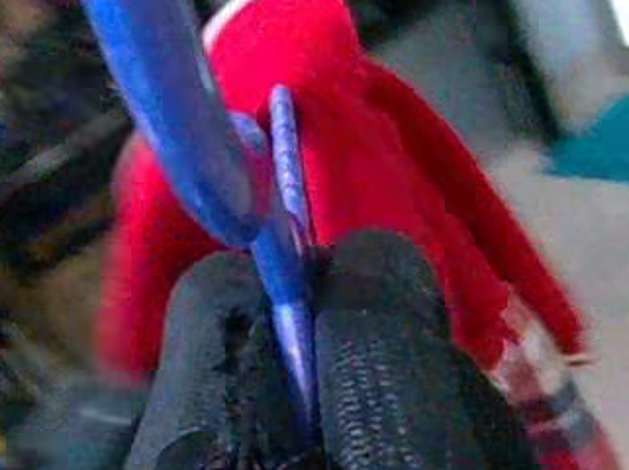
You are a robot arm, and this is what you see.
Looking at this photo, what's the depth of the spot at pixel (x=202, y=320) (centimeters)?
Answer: From where the picture was taken, the spot at pixel (x=202, y=320) is about 7 cm away.
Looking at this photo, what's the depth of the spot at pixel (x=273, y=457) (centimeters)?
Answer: From where the picture was taken, the spot at pixel (x=273, y=457) is about 6 cm away.
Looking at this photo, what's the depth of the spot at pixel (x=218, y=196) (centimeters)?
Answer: From where the picture was taken, the spot at pixel (x=218, y=196) is about 6 cm away.
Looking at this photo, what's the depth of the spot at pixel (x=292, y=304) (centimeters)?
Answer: From where the picture was taken, the spot at pixel (x=292, y=304) is about 8 cm away.
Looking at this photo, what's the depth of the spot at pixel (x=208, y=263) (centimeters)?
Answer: From where the picture was taken, the spot at pixel (x=208, y=263) is about 8 cm away.
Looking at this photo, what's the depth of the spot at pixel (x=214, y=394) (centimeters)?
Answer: From where the picture was taken, the spot at pixel (x=214, y=394) is about 7 cm away.
